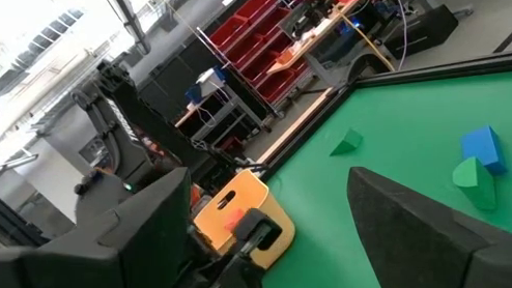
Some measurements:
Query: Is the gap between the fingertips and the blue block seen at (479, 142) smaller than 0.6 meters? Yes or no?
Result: yes
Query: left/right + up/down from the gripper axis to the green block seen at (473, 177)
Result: 0.194 meters right, 0.090 meters down
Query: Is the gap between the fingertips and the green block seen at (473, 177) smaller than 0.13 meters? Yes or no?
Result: no
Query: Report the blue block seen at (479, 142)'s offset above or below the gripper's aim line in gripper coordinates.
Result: 0.081 meters down
